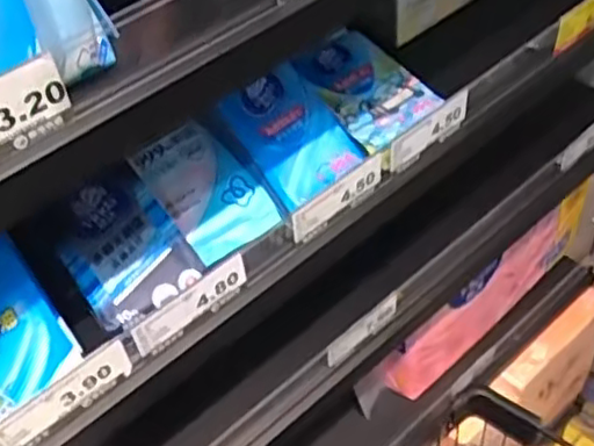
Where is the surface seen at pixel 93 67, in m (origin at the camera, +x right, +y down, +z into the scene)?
(-0.101, -0.077, 0.368)

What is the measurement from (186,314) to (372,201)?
0.187 meters

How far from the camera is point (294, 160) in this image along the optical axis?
564 millimetres

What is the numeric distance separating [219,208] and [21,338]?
0.173 m

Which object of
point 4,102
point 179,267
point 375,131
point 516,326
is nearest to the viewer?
point 4,102

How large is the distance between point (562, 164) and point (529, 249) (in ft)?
0.733

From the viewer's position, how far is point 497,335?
1096mm

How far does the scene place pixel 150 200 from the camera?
0.535 m

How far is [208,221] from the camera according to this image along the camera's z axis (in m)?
0.554

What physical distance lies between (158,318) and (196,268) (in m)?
0.051

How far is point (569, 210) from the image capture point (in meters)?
1.107

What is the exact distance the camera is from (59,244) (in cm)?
50.9

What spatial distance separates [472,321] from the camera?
1062 millimetres

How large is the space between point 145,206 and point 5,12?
0.749ft

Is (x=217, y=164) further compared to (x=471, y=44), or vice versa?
(x=471, y=44)

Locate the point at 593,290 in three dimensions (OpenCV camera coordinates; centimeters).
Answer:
(48.2, 11.0, 120.6)

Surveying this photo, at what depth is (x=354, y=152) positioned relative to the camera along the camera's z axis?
0.584 m

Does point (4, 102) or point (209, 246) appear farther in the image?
point (209, 246)

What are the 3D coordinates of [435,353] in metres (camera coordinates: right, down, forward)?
(0.190, 0.179, 1.020)

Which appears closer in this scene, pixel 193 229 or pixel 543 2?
pixel 193 229

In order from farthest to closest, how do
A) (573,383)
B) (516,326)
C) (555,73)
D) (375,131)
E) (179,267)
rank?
(573,383) > (516,326) > (555,73) > (375,131) > (179,267)

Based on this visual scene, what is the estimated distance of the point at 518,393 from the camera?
111.5 cm

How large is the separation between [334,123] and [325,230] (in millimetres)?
86
